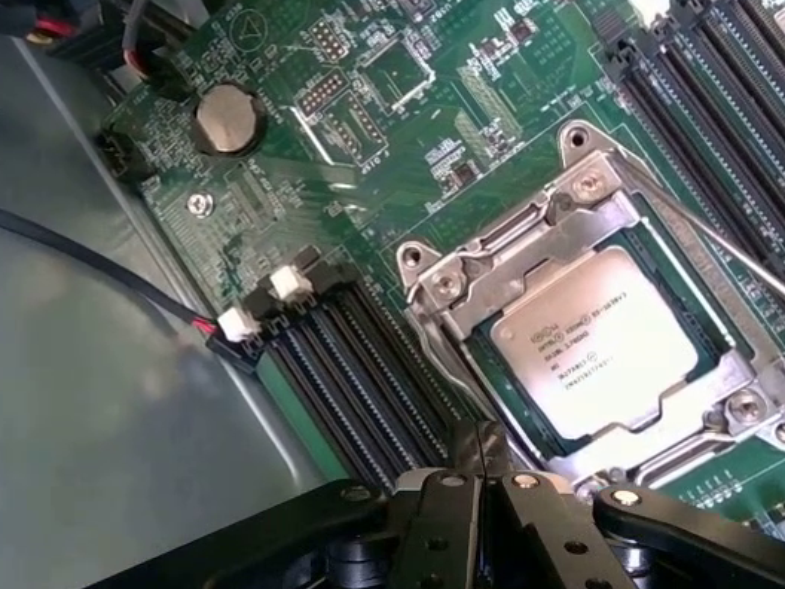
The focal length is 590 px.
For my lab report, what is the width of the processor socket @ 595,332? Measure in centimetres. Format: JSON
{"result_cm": 4.2}

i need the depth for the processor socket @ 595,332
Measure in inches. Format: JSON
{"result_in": 6.0}

